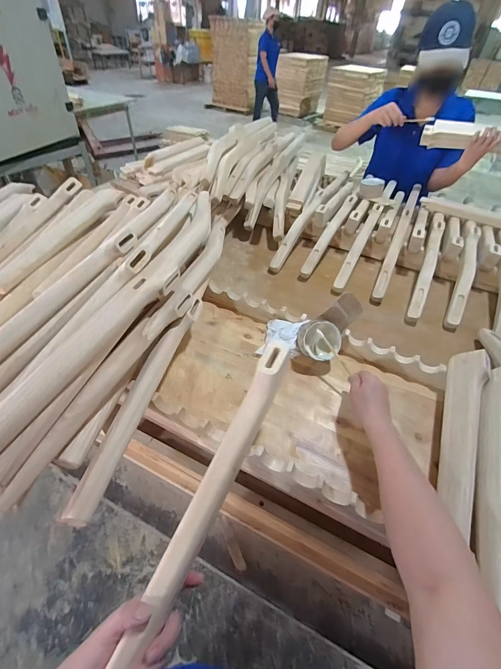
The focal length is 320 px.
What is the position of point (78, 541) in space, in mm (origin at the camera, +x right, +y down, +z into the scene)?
(-666, 801, 1229)

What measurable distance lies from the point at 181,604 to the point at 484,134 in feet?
6.100

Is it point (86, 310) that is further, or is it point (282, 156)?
point (282, 156)

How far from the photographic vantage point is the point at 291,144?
1.337 metres

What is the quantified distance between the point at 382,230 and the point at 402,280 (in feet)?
0.541

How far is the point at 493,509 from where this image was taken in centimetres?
42.4

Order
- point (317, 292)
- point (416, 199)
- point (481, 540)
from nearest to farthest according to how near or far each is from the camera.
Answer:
point (481, 540), point (317, 292), point (416, 199)

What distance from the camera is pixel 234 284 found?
895mm

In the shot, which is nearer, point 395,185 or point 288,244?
point 288,244

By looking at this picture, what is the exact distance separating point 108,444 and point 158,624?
8.65 inches

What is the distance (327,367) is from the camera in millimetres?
669

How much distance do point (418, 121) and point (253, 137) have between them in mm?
600

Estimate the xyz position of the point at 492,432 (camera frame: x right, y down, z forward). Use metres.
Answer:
(0.382, 0.154, 0.500)

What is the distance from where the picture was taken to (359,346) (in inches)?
26.64

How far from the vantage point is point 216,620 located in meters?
1.068

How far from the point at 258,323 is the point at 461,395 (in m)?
0.427

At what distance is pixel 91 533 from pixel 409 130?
1975mm

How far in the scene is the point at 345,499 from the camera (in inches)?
17.76

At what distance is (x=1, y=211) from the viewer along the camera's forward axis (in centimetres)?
81.4

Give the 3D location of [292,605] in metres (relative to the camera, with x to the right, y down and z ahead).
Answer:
(0.071, 0.461, 0.540)

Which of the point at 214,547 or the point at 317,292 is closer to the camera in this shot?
the point at 214,547

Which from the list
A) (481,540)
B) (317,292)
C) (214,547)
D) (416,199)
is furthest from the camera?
(416,199)

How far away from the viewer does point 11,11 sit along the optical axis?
128.6 centimetres
